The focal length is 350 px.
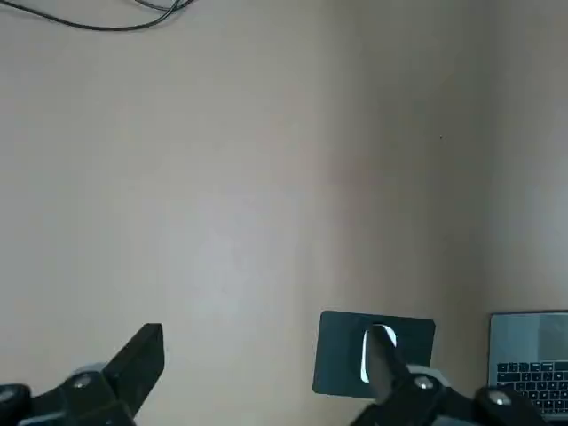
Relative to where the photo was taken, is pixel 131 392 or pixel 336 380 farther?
pixel 336 380

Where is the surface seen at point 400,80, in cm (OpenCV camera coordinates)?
(19.1, -22.8, 56.8)

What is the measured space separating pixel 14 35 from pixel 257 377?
722 mm

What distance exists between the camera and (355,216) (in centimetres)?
59.6

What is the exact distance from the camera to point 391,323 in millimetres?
615

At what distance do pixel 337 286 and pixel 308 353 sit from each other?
0.450ft

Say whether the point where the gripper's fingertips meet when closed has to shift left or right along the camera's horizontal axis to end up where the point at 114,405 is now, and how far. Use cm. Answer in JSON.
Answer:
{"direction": "left", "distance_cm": 3.2}

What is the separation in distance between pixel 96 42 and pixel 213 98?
0.22m

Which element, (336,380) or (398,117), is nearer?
(398,117)

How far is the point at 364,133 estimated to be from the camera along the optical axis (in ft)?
1.90

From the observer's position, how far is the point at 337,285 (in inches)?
24.04

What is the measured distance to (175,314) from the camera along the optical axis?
2.043 ft

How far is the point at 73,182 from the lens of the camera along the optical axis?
0.60 metres

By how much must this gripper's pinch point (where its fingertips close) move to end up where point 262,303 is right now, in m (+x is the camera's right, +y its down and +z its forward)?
(-0.033, 0.104, 0.461)

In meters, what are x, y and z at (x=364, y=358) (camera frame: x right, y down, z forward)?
(0.143, 0.254, 0.622)

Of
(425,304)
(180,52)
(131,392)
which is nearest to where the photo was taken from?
(131,392)

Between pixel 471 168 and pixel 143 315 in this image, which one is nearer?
pixel 471 168

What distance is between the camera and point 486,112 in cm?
57.1

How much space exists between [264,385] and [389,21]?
26.34 inches

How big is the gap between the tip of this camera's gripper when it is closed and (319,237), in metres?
0.45

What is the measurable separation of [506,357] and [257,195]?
533mm

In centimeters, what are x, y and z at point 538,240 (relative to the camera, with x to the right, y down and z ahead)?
(44.0, 3.9, 59.5)

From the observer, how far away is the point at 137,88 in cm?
57.7

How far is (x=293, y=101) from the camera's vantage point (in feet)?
1.89

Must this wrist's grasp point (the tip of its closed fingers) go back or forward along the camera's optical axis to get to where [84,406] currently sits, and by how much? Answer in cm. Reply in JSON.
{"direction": "back", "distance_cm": 7.2}

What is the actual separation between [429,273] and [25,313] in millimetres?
736

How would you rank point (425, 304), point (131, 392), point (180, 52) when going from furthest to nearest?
point (425, 304) → point (180, 52) → point (131, 392)
